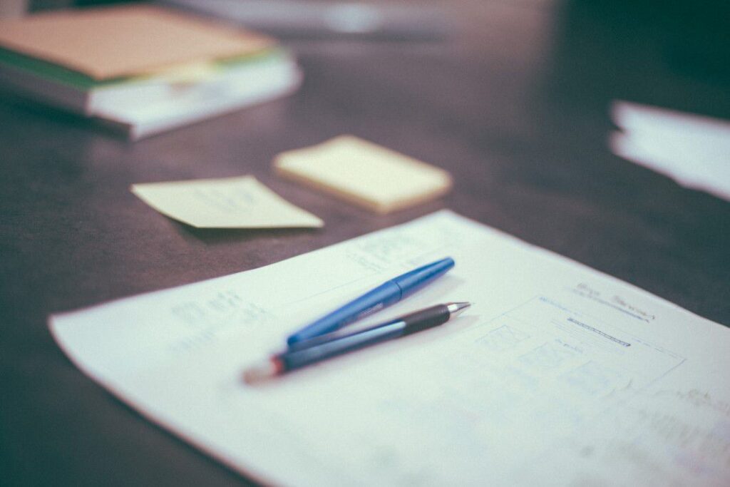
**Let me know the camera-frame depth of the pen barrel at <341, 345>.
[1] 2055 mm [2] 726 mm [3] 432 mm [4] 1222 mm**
3

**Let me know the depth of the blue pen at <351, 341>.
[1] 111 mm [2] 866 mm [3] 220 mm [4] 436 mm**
4

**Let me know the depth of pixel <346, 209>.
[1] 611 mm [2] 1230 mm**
1

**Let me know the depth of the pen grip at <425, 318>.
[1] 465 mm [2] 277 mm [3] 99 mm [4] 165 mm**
1

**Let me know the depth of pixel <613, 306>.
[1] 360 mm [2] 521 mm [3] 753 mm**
2

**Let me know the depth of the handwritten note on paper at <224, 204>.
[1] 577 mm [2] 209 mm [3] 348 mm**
1

